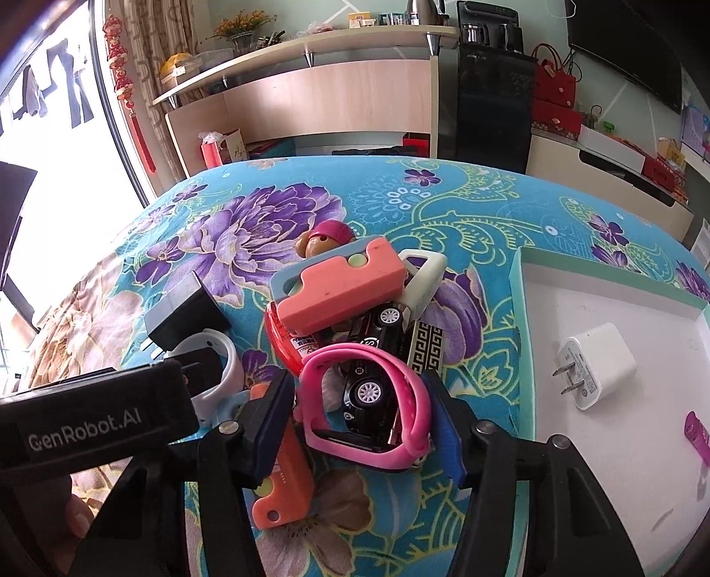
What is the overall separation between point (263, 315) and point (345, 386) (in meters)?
0.093

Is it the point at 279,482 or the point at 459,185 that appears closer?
the point at 279,482

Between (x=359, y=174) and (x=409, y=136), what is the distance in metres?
1.177

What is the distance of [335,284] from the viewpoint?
13.6 centimetres

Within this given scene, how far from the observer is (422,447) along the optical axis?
0.280ft

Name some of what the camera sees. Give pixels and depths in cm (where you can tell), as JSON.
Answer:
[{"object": "pink watch", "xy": [413, 400], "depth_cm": 9.4}, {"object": "white tray", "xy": [517, 311]}, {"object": "white plug", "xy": [597, 369]}, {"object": "white watch", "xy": [222, 360]}, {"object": "coral-and-blue holder", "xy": [342, 289], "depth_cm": 13.4}, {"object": "floral cloth", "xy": [444, 200], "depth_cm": 25.3}]

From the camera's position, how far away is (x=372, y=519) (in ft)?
0.316

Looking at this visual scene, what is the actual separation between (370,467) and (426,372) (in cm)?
4.5

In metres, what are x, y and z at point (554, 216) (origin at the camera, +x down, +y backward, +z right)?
(-0.097, -0.228, 0.221)

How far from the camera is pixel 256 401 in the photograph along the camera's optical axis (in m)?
0.091

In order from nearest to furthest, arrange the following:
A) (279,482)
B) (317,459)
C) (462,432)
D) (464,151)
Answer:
(462,432)
(279,482)
(317,459)
(464,151)

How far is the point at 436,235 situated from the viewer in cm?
22.2

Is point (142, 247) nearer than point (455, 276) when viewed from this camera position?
No

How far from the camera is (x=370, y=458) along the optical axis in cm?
9.1

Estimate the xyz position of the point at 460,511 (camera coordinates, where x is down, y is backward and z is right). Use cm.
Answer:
(9.6, -9.2, 5.0)

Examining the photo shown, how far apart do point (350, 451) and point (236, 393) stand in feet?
0.232

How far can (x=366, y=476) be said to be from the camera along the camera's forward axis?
0.112 metres

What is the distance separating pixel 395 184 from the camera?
0.280 metres
